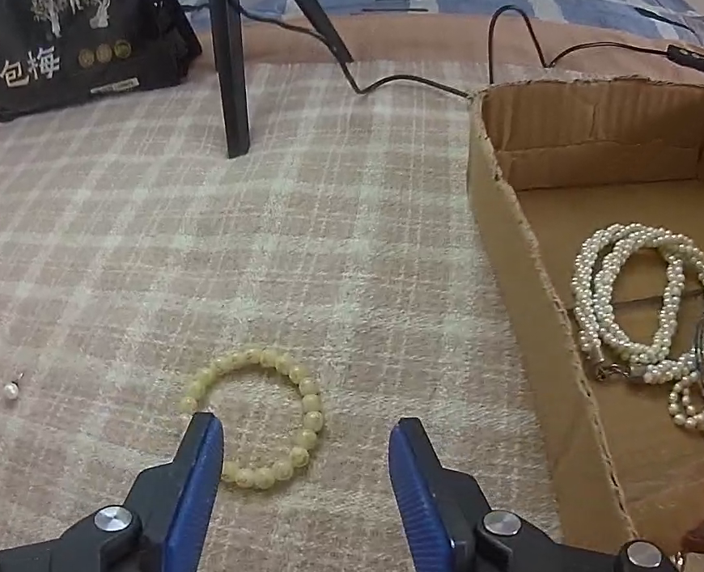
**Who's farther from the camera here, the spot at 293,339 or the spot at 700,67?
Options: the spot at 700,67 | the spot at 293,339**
the spot at 700,67

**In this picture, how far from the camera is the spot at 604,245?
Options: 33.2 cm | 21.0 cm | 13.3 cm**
21.0 cm

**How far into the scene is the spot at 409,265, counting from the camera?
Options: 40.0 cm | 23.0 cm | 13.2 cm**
23.0 cm

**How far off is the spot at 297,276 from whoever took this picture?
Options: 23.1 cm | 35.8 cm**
23.1 cm

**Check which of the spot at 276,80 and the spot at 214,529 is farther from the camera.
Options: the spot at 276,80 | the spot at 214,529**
the spot at 276,80

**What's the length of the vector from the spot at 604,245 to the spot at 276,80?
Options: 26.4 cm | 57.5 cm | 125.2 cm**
26.4 cm

